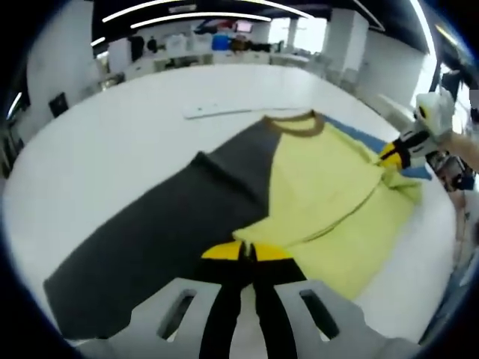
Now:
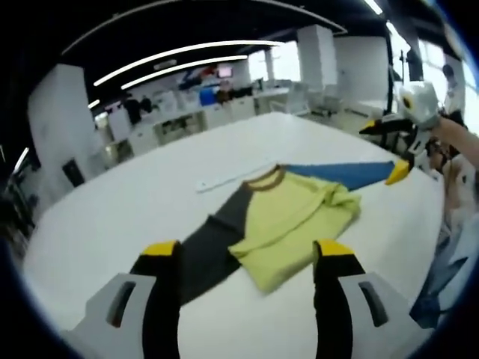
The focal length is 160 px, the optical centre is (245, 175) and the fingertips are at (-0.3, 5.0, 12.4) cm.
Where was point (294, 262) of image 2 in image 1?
[356, 268]
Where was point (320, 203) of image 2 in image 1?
[379, 180]
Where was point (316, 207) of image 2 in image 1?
[375, 185]
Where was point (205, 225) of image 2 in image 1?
[190, 167]
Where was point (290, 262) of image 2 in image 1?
[351, 267]
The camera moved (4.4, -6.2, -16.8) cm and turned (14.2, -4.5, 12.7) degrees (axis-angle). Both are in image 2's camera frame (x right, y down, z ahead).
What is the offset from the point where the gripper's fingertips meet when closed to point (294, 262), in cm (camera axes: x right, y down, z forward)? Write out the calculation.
In image 1: (356, 268)
Lens distortion: too large to triangulate
Estimated depth ≈ 23.2 cm
Right of the camera ≈ 8.3 cm
Down from the camera ≈ 14.8 cm
From the fingertips = (right, down, depth) - fingertips = (8.3, 14.8, 23.2) - (-0.3, 5.0, 12.4) = (8.6, 9.8, 10.8) cm
Would the fingertips close on that exact spot? no
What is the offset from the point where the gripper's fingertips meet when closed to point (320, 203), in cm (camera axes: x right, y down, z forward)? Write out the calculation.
In image 1: (379, 180)
Lens distortion: too large to triangulate
Estimated depth ≈ 32.8 cm
Right of the camera ≈ 17.0 cm
Down from the camera ≈ 6.3 cm
From the fingertips = (right, down, depth) - fingertips = (17.0, 6.3, 32.8) - (-0.3, 5.0, 12.4) = (17.3, 1.3, 20.4) cm
Would the fingertips close on that exact spot? no
